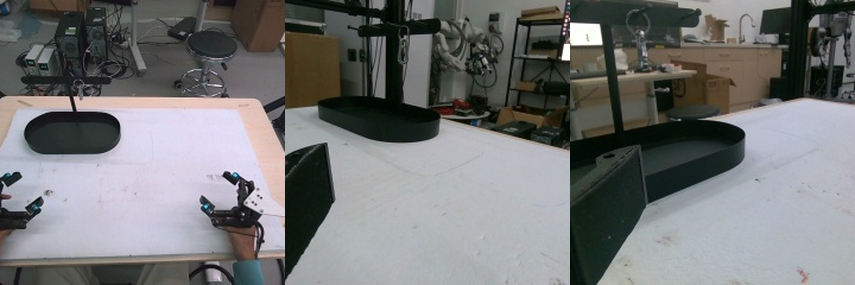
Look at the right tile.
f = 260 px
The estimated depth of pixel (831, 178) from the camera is twenty-nine centimetres.
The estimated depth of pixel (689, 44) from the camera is two hundred sixty-two centimetres.
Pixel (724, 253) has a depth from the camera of nineteen centimetres.
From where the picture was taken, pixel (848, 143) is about forty centimetres away.
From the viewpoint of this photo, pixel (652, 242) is twenty-one centimetres away.
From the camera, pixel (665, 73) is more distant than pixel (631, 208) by one hundred sixty-three centimetres.
